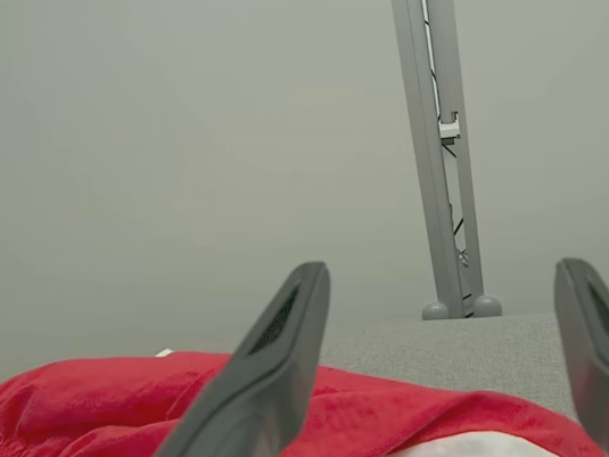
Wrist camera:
Is the surface at (327, 18) in front of the surface at (214, 296), as seen from the camera? Answer in JSON. Answer: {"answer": true}
how far apart the surface at (536, 211) and the surface at (221, 166)
Use inches. Answer in JSON. Answer: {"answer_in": 16.4}
What is the distance between the camera and the surface at (536, 211), in inches? Answer in JSON. Answer: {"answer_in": 27.1}
Find the distance between the surface at (236, 456) and the camera. Use inches. Answer in JSON. Answer: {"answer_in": 3.2}
What distance separates the surface at (345, 204) from the surface at (361, 52), in inches? Answer in JSON. Answer: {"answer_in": 7.8}
